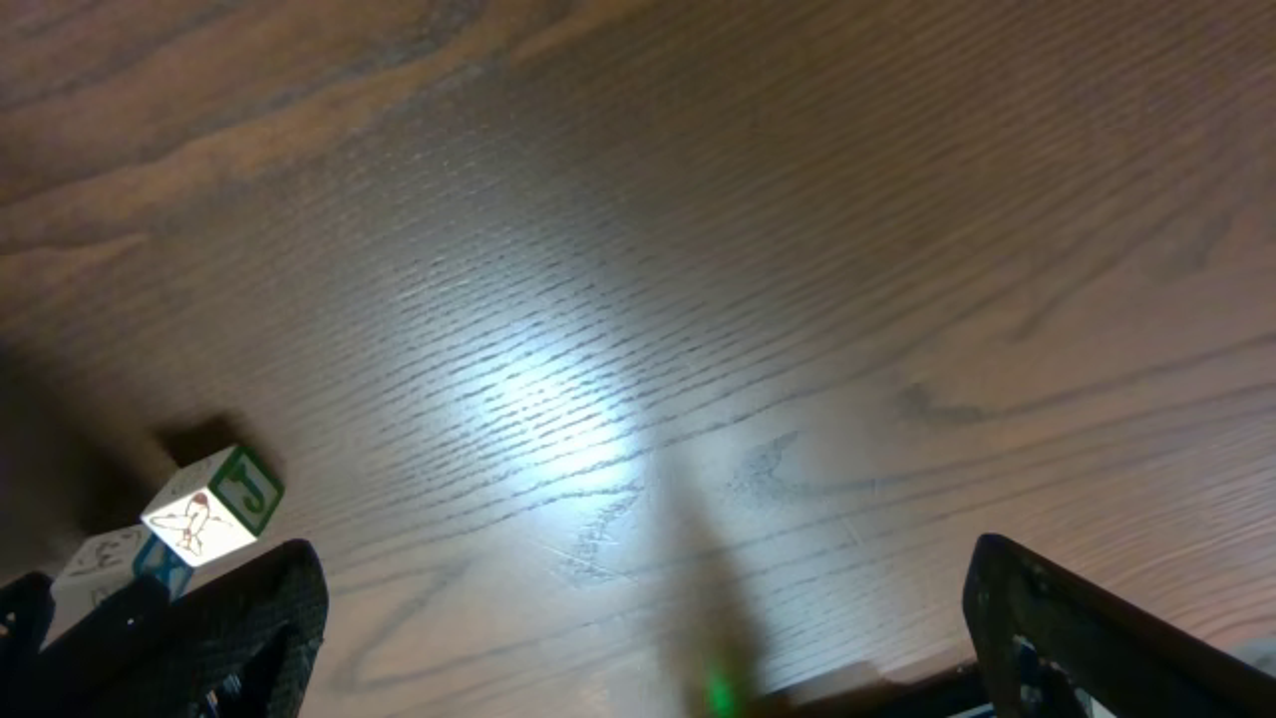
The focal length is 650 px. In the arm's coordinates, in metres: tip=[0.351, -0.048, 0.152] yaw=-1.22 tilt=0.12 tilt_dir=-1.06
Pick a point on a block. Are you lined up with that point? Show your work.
Block: pixel (210, 511)
Spot straight below the gripper: (584, 276)
Gap right in the picture ≈ -0.142 m
Gap up in the picture ≈ -0.080 m
Picture right, in the arm's axes = (cos(yaw), sin(yaw)) = (cos(-1.22), sin(-1.22)) = (0.344, -0.939)
Picture up, in the arm's axes = (-sin(yaw), cos(yaw)) = (0.939, 0.344)
Move = gap right * picture right + gap up * picture up = -0.142 * (0.344, -0.939) + (-0.080) * (0.939, 0.344) = (-0.124, 0.106) m
New position = tip + move = (0.351, -0.048) + (-0.124, 0.106) = (0.227, 0.058) m
Distance to move = sqrt((-0.124)^2 + 0.106^2) = 0.163 m
Lined up (within 0.02 m)? 0.163 >= 0.02, so no
